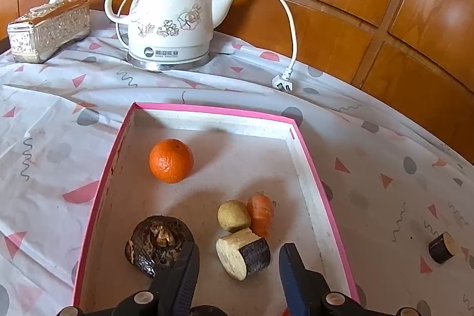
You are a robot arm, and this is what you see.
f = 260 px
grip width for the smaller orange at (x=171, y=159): 0.038 metres
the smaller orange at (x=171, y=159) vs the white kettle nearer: the smaller orange
